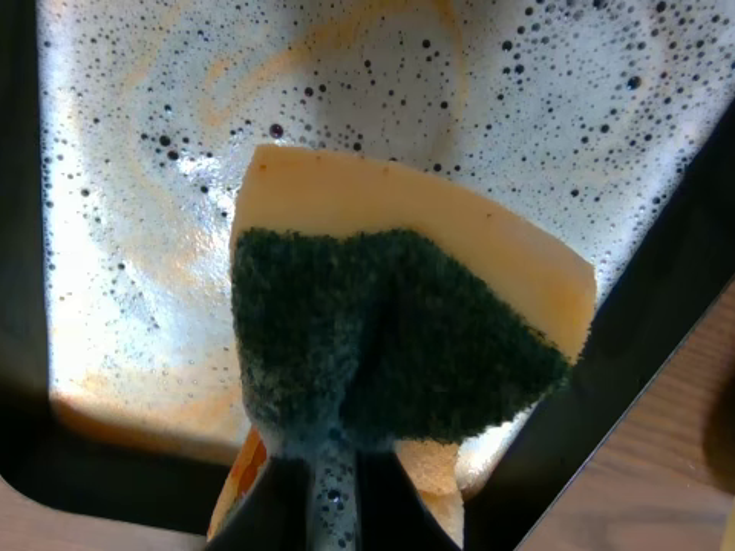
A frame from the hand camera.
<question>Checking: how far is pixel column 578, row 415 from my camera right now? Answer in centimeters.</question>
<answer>17.0 centimeters</answer>
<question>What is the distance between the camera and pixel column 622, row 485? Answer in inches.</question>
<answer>9.5 inches</answer>
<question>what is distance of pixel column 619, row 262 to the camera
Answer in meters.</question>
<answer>0.165 meters</answer>
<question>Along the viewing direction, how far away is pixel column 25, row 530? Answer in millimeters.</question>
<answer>250 millimeters</answer>
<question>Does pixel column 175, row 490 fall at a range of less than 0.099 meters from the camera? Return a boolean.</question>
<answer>False</answer>
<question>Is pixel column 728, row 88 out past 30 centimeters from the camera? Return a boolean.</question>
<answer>False</answer>
